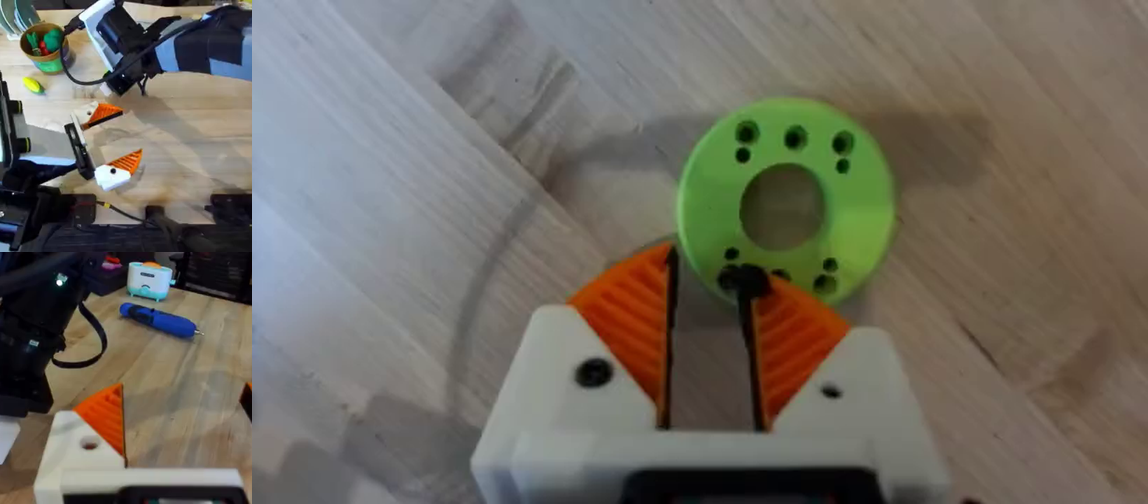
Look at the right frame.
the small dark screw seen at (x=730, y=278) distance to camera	20cm
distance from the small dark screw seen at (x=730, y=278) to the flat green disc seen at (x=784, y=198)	5cm
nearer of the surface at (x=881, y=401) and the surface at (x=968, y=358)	the surface at (x=881, y=401)
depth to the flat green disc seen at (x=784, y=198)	22cm
